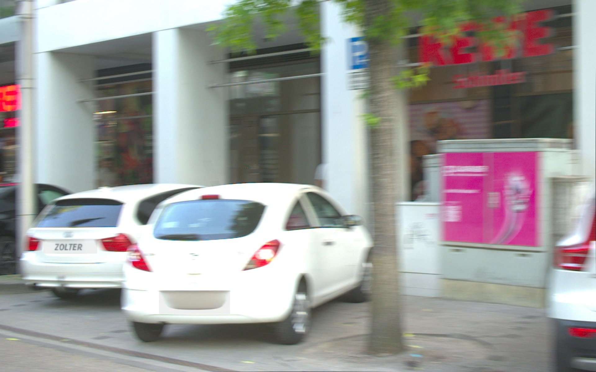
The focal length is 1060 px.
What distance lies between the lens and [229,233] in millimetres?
9753

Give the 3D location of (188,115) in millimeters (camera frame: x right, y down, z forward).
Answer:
(-1734, -1076, 17137)

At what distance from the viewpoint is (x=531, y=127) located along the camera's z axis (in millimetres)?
16662

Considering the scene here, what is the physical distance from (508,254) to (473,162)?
1101mm

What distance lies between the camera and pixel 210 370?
9003mm

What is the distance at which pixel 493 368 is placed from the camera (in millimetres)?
8601

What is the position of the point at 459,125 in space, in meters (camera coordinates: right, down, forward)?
(2.71, -0.94, 17.66)

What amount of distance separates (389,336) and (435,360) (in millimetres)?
443

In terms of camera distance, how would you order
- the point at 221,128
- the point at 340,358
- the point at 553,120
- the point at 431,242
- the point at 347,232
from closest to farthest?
the point at 340,358
the point at 347,232
the point at 431,242
the point at 553,120
the point at 221,128

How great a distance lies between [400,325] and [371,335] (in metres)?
1.06

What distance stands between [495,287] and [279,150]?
1243cm

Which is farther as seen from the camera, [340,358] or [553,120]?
[553,120]

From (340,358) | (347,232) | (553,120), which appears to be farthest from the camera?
(553,120)

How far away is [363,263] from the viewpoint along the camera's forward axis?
11657 millimetres

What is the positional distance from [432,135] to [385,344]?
925 centimetres

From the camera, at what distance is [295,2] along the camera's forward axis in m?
9.64

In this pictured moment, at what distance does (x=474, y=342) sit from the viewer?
9.74m

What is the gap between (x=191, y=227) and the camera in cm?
1079

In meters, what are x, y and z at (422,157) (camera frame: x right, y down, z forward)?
(2.18, -0.43, 18.29)

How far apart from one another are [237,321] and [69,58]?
11971 mm

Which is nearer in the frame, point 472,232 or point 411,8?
point 411,8

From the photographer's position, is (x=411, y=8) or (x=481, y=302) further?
(x=481, y=302)

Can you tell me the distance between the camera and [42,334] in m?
11.2
